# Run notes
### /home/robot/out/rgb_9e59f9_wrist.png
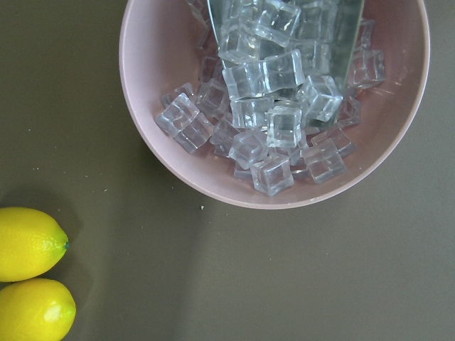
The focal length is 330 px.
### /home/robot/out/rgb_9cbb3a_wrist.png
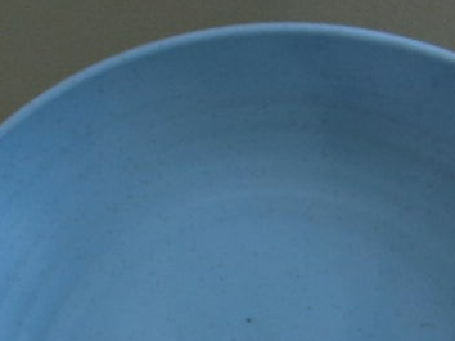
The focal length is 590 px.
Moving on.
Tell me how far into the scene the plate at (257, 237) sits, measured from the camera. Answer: Along the camera's viewing axis, the plate at (257, 237) is 168 mm out.
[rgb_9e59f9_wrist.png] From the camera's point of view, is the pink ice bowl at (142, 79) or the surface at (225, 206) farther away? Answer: Ranking the surface at (225, 206) and the pink ice bowl at (142, 79) by depth, the farther comes out as the surface at (225, 206).
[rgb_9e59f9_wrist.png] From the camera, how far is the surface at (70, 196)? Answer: Looking through the camera, the surface at (70, 196) is about 337 mm away.
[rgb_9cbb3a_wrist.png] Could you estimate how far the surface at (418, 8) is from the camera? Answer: The camera sees the surface at (418, 8) at a depth of 170 mm.
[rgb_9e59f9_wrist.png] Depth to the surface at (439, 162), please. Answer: Measured from the camera, the surface at (439, 162) is 307 mm away.
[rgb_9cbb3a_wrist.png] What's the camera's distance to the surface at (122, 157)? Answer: The surface at (122, 157) has a depth from the camera of 166 mm.
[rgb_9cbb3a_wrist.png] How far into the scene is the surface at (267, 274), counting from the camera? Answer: The z-distance from the camera to the surface at (267, 274) is 167 mm.
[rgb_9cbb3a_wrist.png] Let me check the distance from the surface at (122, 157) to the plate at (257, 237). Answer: From the surface at (122, 157) to the plate at (257, 237) it is 44 mm.
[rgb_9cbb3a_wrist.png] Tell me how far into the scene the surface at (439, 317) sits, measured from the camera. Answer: The scene depth at the surface at (439, 317) is 158 mm.
